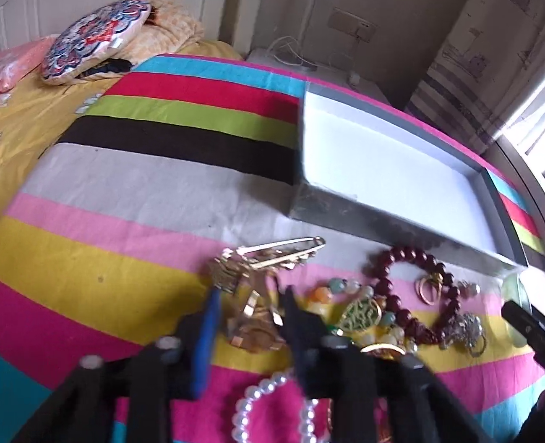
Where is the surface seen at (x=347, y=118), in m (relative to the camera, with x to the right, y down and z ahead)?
(0.088, -0.119, 0.276)

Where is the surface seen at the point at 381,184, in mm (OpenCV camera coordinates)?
(99, -33, 219)

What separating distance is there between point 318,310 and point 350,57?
3.420 feet

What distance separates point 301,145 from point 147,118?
5.70 inches

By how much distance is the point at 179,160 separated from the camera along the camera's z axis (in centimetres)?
18.2

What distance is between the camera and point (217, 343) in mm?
116

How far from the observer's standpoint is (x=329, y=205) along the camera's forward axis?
0.157 m

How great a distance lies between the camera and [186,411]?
9.2cm

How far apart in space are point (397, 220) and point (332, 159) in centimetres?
8.8

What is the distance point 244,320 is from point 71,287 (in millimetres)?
100

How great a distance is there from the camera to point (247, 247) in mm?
145

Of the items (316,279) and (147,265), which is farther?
(316,279)

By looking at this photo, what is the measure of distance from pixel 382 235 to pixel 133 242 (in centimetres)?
16.4

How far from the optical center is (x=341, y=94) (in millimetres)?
260

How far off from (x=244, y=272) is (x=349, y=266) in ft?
0.240

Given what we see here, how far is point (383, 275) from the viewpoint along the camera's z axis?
0.155m

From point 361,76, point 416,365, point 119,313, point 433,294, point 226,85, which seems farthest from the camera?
point 361,76

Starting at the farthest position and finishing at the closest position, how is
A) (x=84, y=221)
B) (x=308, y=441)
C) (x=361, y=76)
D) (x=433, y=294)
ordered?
1. (x=361, y=76)
2. (x=433, y=294)
3. (x=84, y=221)
4. (x=308, y=441)

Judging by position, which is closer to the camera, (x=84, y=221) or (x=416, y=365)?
(x=416, y=365)

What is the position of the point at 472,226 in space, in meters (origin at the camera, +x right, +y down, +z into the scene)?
(0.231, 0.003, 0.232)

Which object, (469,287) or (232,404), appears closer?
(232,404)

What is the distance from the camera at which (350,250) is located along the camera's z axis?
169 millimetres

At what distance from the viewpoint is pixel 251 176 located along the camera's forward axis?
0.188m
